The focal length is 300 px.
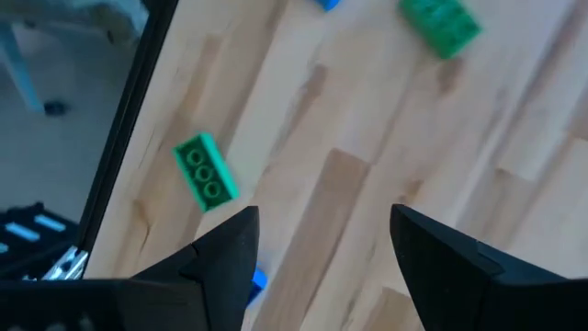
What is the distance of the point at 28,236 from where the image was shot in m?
0.437

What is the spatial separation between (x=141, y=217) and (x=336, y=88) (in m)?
0.229

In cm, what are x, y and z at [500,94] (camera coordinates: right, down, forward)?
(17.7, -6.4, 26.1)

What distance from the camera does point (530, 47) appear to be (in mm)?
255

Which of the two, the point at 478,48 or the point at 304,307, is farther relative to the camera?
the point at 304,307

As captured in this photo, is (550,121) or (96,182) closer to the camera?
(550,121)

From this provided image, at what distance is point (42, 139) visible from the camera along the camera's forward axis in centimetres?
103.1

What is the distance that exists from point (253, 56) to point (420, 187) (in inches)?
7.69

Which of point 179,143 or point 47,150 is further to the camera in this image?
point 47,150

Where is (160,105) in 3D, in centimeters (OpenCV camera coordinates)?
(-13.4, -5.8, 28.3)

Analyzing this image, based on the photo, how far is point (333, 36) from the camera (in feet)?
0.871

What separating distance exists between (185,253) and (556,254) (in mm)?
337

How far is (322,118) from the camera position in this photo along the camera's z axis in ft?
0.899

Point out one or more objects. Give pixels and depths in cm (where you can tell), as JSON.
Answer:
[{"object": "blue block", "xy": [258, 278]}, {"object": "green block", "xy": [207, 172], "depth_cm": 26.8}]

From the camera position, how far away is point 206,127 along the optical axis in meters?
0.282

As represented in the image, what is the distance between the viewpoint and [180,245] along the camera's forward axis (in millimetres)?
297

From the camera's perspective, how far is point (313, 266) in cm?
29.0

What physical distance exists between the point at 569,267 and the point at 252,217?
327 mm
